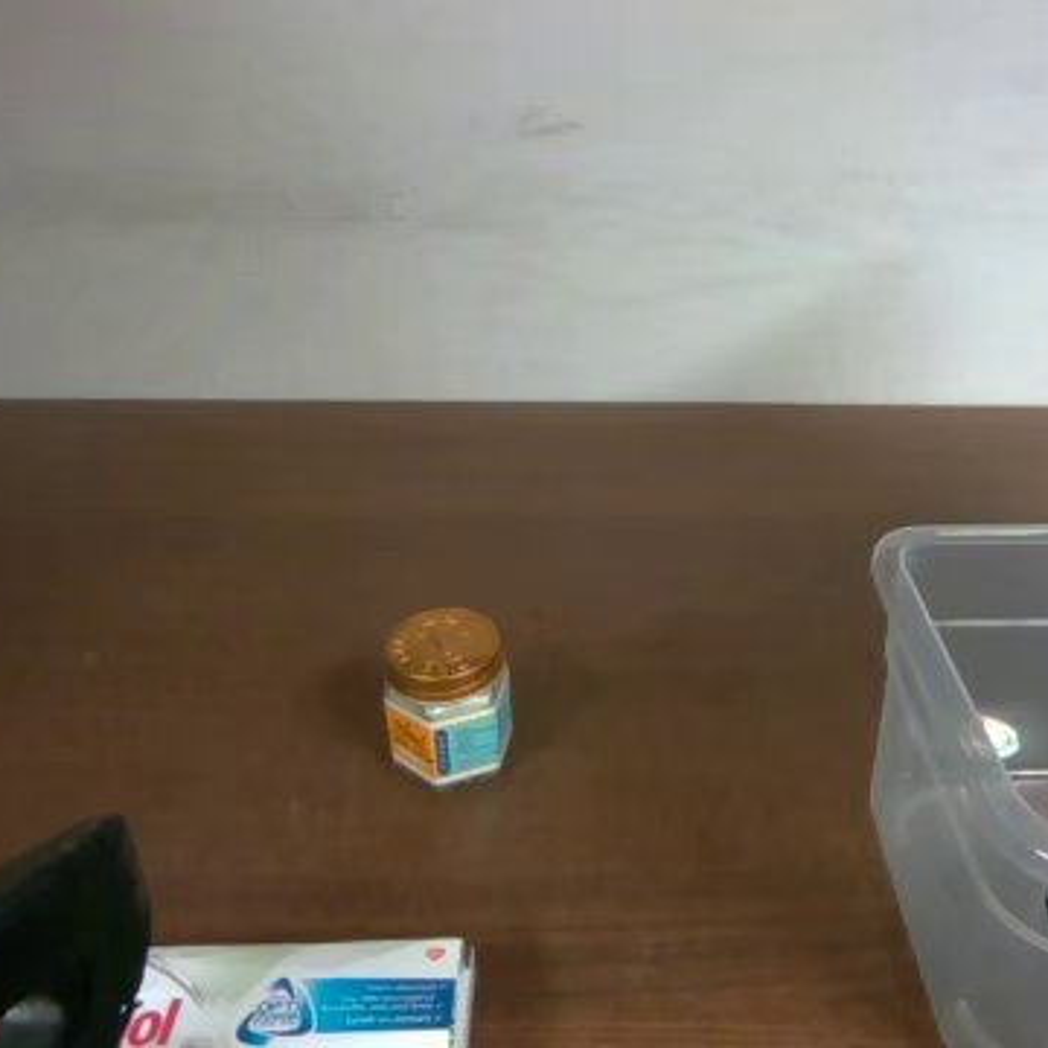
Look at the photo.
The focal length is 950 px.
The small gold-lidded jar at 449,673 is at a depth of 31.8 centimeters.
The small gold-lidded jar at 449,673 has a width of 4.2 centimeters.
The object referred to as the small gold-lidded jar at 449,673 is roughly 6.1 centimeters long.
